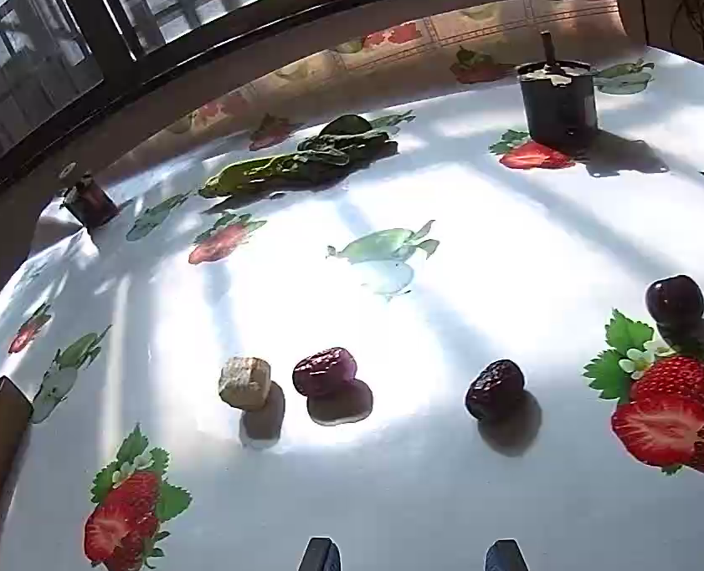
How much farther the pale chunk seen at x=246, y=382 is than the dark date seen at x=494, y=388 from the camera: five centimetres.
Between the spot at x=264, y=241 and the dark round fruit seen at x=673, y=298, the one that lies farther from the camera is the spot at x=264, y=241.
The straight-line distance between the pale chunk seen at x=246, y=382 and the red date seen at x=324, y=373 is four centimetres.
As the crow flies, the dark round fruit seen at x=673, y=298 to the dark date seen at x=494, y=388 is nine centimetres.
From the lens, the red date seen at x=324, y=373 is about twenty-three centimetres away.
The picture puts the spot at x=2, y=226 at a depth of one hundred forty-five centimetres.
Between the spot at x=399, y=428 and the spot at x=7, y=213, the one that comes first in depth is the spot at x=399, y=428.
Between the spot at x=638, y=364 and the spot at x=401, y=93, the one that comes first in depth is the spot at x=638, y=364.
